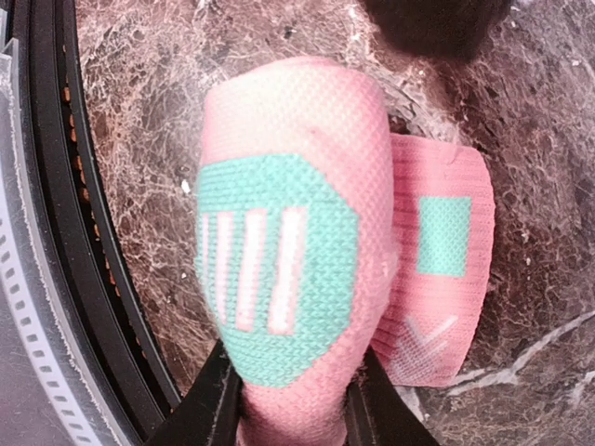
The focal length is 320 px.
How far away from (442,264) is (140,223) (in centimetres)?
11.0

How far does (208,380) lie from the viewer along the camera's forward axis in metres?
0.063

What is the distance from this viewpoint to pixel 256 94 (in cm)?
6.1

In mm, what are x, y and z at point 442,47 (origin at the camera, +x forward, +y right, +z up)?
(87, 52, 59)

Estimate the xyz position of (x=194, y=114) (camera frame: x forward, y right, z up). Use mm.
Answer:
(110, -35, 41)

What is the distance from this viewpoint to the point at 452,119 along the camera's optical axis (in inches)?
3.53

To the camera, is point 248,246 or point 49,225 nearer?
point 248,246

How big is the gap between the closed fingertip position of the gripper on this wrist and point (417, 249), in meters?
0.042

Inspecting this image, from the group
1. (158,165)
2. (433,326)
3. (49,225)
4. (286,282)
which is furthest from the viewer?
(49,225)

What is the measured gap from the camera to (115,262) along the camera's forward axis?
0.413ft

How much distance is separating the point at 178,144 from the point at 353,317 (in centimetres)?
9.1

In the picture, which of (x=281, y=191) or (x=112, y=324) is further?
(x=112, y=324)

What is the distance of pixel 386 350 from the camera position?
0.062 m

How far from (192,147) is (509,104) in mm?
113

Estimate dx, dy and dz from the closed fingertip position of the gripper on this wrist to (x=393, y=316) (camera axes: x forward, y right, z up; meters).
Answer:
(0.005, 0.029, 0.003)

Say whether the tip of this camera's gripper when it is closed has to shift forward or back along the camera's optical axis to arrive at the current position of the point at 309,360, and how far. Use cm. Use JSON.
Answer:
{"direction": "back", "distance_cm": 2.4}

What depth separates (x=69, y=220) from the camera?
0.131 meters

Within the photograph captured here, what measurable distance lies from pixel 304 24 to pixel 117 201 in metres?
0.102

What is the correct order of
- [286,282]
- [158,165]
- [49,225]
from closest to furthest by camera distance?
[286,282] → [158,165] → [49,225]

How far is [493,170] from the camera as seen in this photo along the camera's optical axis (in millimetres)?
88

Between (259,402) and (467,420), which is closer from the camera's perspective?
(259,402)

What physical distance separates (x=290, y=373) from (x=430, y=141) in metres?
0.070

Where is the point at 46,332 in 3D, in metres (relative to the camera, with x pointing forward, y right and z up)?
(0.142, -0.141, -0.063)

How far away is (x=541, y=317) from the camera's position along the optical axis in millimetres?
87

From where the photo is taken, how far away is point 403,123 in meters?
0.094

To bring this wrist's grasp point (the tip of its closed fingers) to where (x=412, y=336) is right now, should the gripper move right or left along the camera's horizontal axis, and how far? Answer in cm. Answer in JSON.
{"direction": "right", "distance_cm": 3.5}
